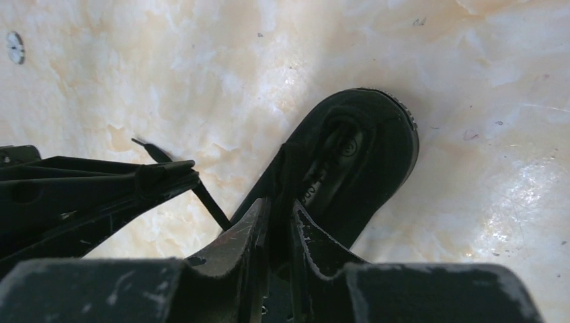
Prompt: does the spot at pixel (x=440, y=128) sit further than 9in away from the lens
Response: no

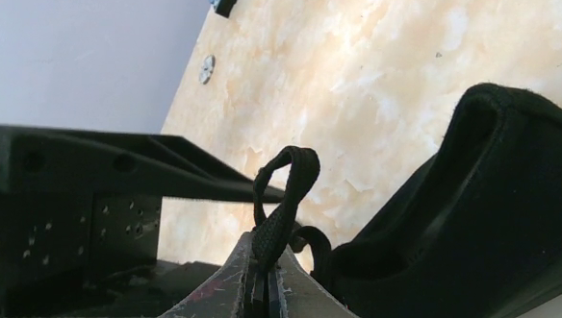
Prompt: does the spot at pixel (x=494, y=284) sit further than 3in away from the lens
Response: yes

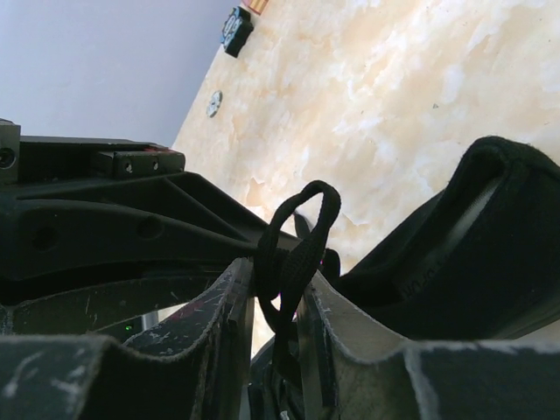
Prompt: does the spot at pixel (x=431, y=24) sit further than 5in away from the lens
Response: yes

